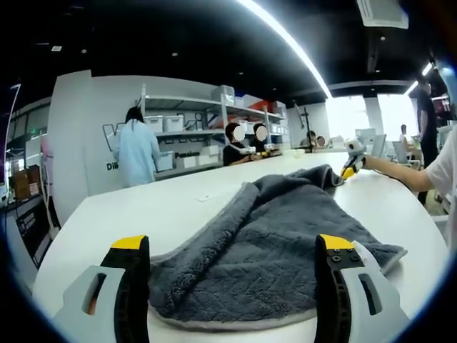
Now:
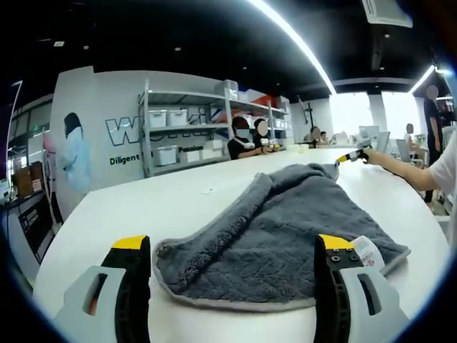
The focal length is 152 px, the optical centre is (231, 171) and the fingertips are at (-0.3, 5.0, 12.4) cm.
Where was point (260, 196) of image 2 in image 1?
[245, 207]
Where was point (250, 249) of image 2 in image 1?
[238, 264]
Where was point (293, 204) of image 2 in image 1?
[279, 214]
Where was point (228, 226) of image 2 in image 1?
[213, 242]
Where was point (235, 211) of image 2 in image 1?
[221, 225]
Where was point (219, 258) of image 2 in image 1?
[206, 275]
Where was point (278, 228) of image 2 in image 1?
[265, 238]
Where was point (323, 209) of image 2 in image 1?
[311, 217]
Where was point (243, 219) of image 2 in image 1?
[228, 233]
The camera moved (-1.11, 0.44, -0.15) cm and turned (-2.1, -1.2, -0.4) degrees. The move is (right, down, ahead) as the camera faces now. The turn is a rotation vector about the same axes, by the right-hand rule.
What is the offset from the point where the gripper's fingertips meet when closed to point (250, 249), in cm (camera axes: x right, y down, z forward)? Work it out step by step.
In image 1: (238, 264)
Lens distortion: too large to triangulate
Depth ≈ 15.3 cm
Right of the camera ≈ 2.2 cm
Down from the camera ≈ 8.7 cm
Offset = (right, down, depth) − fingertips = (2.2, 8.7, 15.3) − (-0.3, 5.0, 12.4) = (2.5, 3.7, 2.9) cm
Between the fingers? no
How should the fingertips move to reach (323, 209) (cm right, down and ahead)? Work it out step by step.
In image 1: (311, 217)
Lens distortion: too large to triangulate
Depth ≈ 21.5 cm
Right of the camera ≈ 15.5 cm
Down from the camera ≈ 6.2 cm
Offset = (right, down, depth) − fingertips = (15.5, 6.2, 21.5) − (-0.3, 5.0, 12.4) = (15.8, 1.2, 9.1) cm
Between the fingers? no
